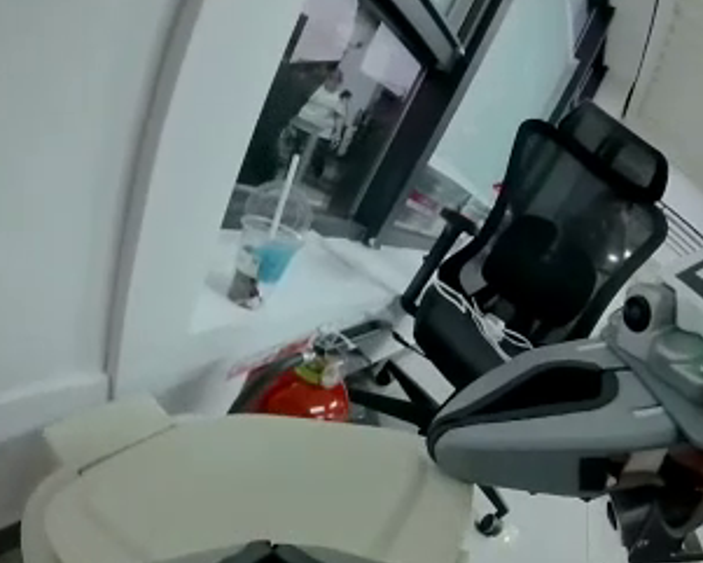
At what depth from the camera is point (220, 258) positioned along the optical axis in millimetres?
633

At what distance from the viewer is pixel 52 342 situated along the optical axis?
261mm

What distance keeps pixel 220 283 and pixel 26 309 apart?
1.079ft

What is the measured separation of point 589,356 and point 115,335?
1.297 feet

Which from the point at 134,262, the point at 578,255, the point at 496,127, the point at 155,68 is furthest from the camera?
the point at 496,127

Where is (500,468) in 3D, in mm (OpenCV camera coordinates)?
(66, 74, 133)

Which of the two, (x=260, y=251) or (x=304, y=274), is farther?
(x=304, y=274)

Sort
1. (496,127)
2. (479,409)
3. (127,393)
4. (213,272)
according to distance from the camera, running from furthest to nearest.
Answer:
(496,127) → (213,272) → (127,393) → (479,409)

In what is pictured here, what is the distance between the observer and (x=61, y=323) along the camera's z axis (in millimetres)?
263

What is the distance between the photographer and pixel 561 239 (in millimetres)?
1021

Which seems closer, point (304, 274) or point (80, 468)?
point (80, 468)

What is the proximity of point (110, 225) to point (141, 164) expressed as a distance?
0.060m

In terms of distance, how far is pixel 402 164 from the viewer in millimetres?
1204

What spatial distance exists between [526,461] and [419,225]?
1.790 metres

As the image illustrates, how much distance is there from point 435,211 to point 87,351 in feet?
6.224

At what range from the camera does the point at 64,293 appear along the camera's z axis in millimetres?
255

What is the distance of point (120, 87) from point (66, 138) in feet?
0.180

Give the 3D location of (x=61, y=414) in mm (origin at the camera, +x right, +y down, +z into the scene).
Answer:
(-319, 135, 286)

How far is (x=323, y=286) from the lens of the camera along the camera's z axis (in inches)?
29.88

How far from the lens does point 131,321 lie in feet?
1.020

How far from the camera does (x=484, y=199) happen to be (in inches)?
90.88

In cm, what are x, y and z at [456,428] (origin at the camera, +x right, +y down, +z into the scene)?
(4.9, 6.3, 14.9)

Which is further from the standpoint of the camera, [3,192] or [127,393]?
[127,393]
